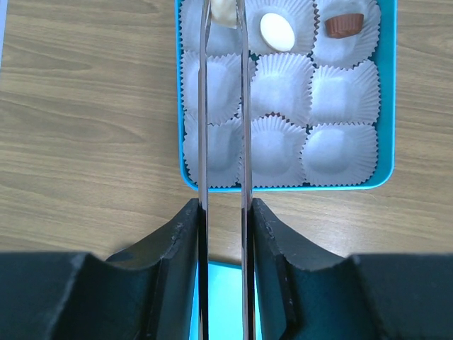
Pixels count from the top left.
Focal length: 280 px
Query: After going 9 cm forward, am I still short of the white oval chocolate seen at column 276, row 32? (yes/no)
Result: Yes
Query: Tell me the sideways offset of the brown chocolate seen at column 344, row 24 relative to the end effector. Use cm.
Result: Right 11.1 cm
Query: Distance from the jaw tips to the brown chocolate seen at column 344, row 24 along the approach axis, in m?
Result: 0.187 m
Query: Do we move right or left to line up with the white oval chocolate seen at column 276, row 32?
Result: Right
